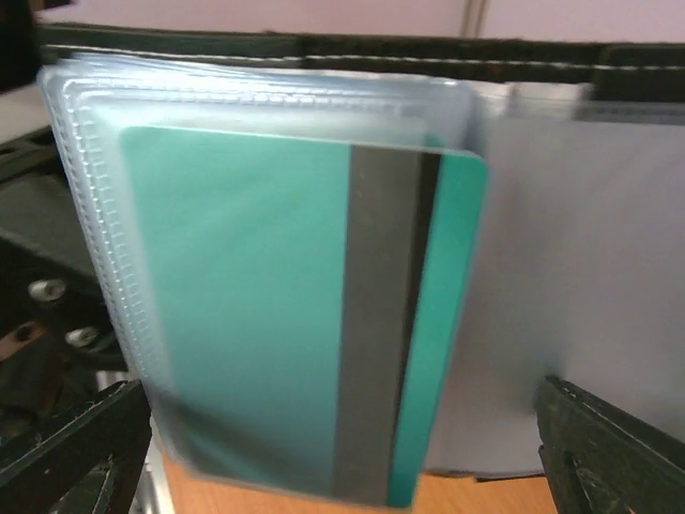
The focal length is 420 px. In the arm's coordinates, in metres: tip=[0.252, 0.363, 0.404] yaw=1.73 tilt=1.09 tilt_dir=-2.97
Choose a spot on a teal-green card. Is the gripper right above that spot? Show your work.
Teal-green card: at (303, 267)
Going straight down, the gripper lands at: (342, 403)
Error right in the picture ≈ -0.005 m
Error up in the picture ≈ 0.010 m
Picture right, in the arm's axes = (cos(yaw), sin(yaw)) = (cos(1.73), sin(1.73)) = (-0.159, 0.987)
Picture up, in the arm's axes = (-sin(yaw), cos(yaw)) = (-0.987, -0.159)
Move = error right × picture right + error up × picture up = -0.005 × (-0.159, 0.987) + 0.010 × (-0.987, -0.159) = (-0.009, -0.007) m
Target = tip + move = (0.252, 0.363) + (-0.009, -0.007) = (0.243, 0.356) m
Distance to move = √((-0.009)² + (-0.007)²) = 0.011 m
Lined up (within 0.02 m)? 0.011 < 0.02, so yes
